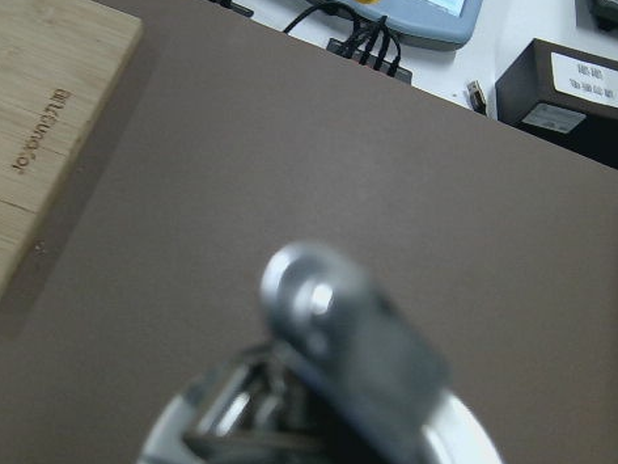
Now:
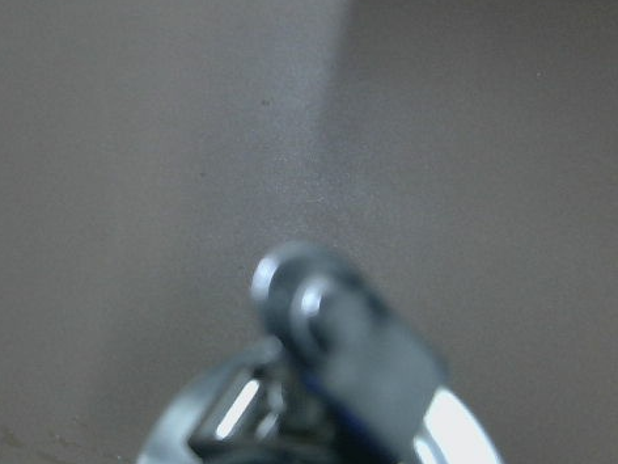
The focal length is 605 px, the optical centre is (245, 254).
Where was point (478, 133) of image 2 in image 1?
out of view
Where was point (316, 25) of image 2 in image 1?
[604, 306]
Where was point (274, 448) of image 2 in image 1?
moved
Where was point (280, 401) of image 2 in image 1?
moved
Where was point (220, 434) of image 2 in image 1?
moved
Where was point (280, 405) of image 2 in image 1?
moved
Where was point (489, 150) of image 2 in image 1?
out of view
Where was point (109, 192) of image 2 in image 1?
hidden
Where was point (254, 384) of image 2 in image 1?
moved
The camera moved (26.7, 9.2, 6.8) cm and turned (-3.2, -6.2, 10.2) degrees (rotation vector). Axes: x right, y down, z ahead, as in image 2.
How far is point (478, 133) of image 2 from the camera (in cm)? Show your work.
In image 1: out of view, so can't triangulate
Estimated depth ≈ 31.7 cm
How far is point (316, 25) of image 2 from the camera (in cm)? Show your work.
In image 1: (604, 306)
Lens distortion: small
Without the rotation = (604, 306) rotated by (3.2, 6.2, -10.2) degrees = (699, 200)
Shift in x = 699 - 316 = 383 px
Pixels from centre = 699 - 245 = 454 px
Depth = (focal length × move right - pixels from centre × move ahead) / shift = (605 × 26.7 - 454 × 6.8) / 383 = (16153.5 - 3087.2) / 383 = 13066.3 / 383 = 34.1 cm
